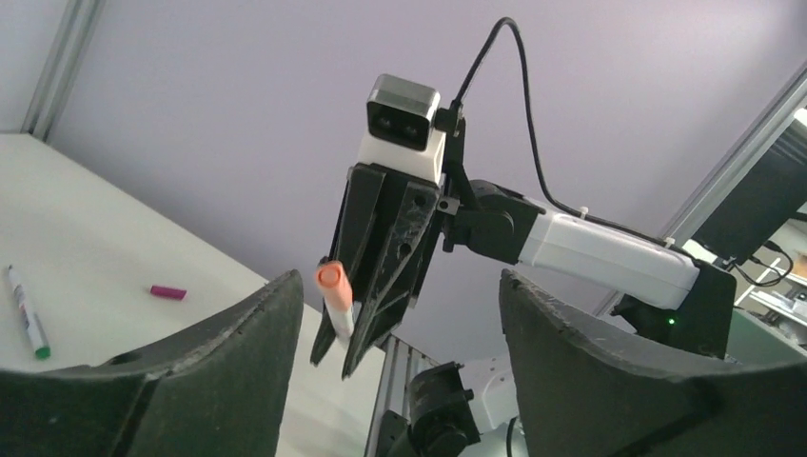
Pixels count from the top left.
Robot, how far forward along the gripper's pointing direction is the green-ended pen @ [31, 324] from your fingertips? Approximately 9.6 centimeters.
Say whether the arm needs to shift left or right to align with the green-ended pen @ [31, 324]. Confirmed: left.
